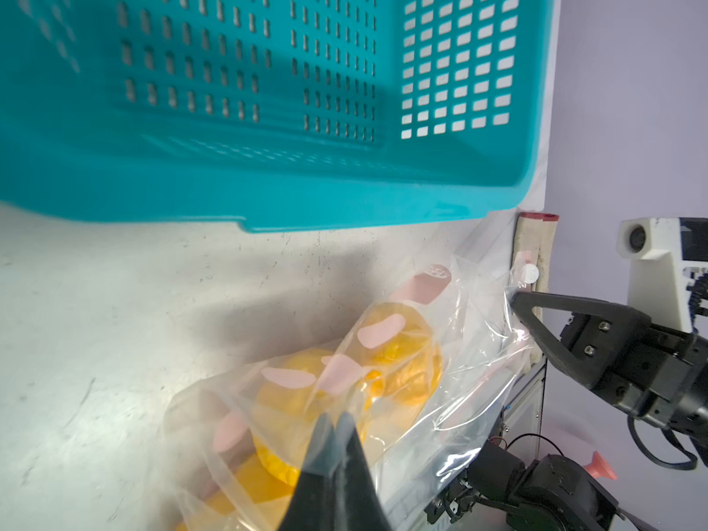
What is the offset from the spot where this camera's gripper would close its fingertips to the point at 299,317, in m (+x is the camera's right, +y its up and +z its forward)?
(-0.036, 0.013, 0.126)

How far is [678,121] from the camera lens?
0.453m

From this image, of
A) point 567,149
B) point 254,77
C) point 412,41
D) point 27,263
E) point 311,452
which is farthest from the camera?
point 567,149

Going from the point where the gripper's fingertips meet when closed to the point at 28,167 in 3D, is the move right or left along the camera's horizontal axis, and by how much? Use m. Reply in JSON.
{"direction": "left", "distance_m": 0.056}

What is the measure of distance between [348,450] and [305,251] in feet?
0.506

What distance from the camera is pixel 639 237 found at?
257mm

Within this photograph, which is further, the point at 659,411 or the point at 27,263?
the point at 659,411

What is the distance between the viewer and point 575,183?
542 mm

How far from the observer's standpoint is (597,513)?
34.2 cm

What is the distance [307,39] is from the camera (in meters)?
0.195

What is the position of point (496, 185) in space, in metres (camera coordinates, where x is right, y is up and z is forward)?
(0.089, 0.047, 0.192)

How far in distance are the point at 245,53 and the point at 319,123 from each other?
60mm

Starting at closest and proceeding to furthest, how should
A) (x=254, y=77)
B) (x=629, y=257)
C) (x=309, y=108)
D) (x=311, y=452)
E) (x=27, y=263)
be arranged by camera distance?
(x=311, y=452) < (x=27, y=263) < (x=254, y=77) < (x=309, y=108) < (x=629, y=257)

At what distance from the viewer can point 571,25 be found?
0.510 meters

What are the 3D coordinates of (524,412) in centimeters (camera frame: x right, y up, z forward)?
(32.7, -26.6, 59.5)

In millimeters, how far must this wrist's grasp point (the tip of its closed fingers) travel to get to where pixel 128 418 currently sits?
135

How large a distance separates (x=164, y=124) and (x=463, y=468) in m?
0.471

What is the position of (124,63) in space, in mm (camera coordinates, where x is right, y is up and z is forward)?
(-109, 90, 135)

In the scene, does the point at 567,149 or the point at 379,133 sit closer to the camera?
the point at 379,133

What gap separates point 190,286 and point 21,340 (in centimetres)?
7.1

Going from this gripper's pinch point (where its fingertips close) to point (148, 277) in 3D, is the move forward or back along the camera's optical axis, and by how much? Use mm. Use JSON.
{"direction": "forward", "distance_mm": 57}

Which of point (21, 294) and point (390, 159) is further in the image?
point (390, 159)

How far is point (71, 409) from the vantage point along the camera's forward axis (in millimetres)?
139

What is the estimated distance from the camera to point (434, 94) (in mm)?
227

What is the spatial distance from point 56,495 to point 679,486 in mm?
884

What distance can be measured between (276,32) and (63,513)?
273mm

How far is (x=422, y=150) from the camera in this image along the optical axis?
0.776 feet
